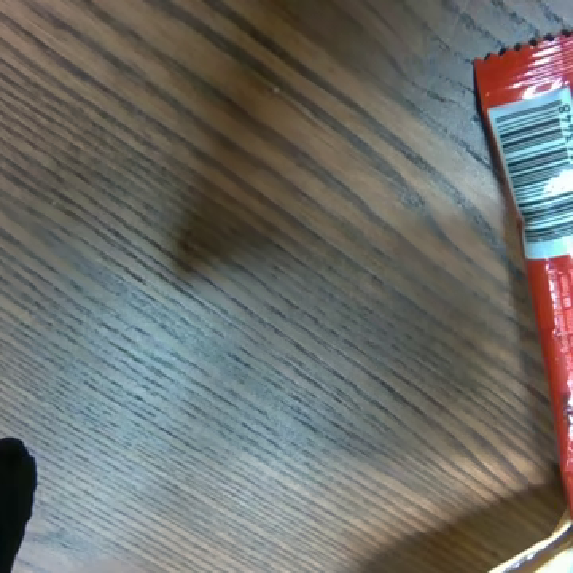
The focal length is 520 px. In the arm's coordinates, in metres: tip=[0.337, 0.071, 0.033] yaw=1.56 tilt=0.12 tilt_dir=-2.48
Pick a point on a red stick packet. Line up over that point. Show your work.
Red stick packet: at (570, 88)
Spot straight below the gripper: (310, 361)
Gap right in the image ≈ 0.051 m
Gap up in the image ≈ 0.068 m
Image right, in the arm's axes = (cos(yaw), sin(yaw)) = (cos(1.56), sin(1.56)) = (0.011, 1.000)
Image up, in the arm's axes = (-sin(yaw), cos(yaw)) = (-1.000, 0.011)
Move = gap right × image right + gap up × image up = 0.051 × (0.011, 1.000) + 0.068 × (-1.000, 0.011) = (-0.067, 0.052) m
Goal = tip + move = (0.337, 0.071) + (-0.067, 0.052) = (0.270, 0.123) m
Distance to move = √((-0.067)² + 0.052²) = 0.085 m
Lined up already (within 0.02 m)? 0.085 ≥ 0.02, so no
